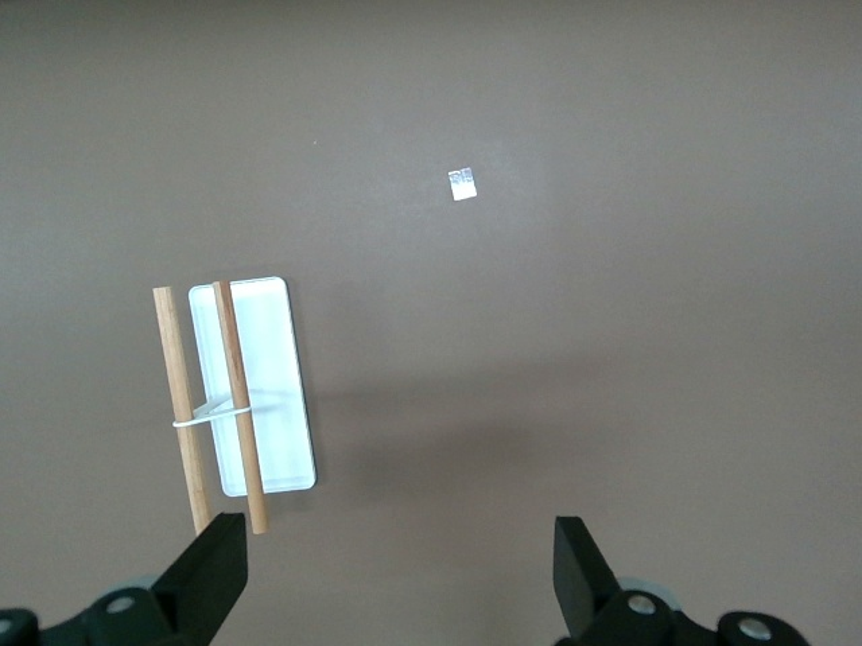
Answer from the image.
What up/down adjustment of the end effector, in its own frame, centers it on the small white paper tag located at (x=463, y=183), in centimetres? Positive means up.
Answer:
18.0
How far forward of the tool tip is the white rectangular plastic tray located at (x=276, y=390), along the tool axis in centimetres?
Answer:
40.6
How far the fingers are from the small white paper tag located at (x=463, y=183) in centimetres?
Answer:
44.2
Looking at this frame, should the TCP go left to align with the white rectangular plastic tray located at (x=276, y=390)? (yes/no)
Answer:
Yes.
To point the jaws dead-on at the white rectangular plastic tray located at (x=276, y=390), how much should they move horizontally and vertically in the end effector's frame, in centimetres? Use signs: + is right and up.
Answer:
(-16.5, -4.2)
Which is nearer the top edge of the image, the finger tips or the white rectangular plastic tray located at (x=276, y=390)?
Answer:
The white rectangular plastic tray located at (x=276, y=390).
